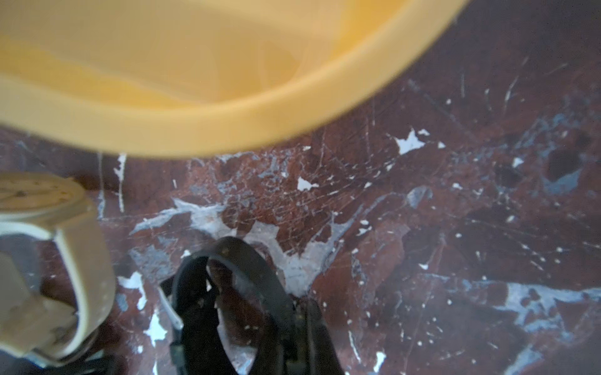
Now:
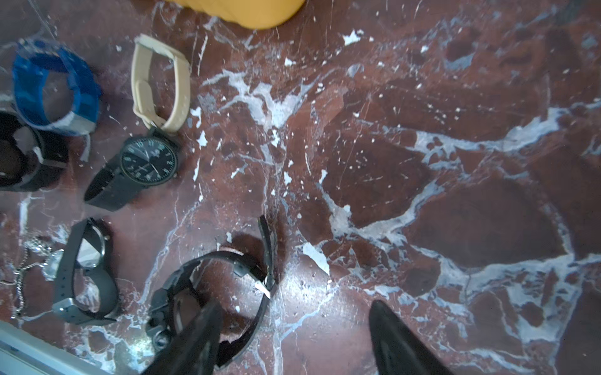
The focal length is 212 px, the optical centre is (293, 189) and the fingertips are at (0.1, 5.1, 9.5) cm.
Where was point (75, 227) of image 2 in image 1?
out of view
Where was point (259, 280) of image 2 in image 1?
out of view
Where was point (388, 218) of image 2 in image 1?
out of view
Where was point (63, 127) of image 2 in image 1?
out of view
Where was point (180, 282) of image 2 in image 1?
out of view
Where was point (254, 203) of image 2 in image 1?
out of view
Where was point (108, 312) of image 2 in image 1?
out of view
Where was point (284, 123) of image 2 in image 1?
[309, 288]
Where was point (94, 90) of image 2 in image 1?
out of view
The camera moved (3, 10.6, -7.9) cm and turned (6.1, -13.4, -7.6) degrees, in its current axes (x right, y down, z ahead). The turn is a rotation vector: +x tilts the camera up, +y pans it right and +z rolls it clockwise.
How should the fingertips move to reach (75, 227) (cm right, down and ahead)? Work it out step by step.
Match in image 1: out of view, so can't triangulate
Estimated depth ≈ 19.9 cm
Right of the camera ≈ -20.6 cm
Down from the camera ≈ 3.4 cm
Offset = (right, down, depth) − fingertips = (-20.6, 3.4, 19.9) − (0.1, 5.1, 9.5) = (-20.7, -1.7, 10.4) cm
Is that point where the fingertips would close? no
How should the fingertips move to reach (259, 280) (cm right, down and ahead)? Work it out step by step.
Match in image 1: out of view, so can't triangulate
Estimated depth ≈ 14.9 cm
Right of the camera ≈ -2.4 cm
Down from the camera ≈ 6.0 cm
Offset = (right, down, depth) − fingertips = (-2.4, 6.0, 14.9) − (0.1, 5.1, 9.5) = (-2.5, 0.9, 5.4) cm
Is that point where the fingertips would close? no
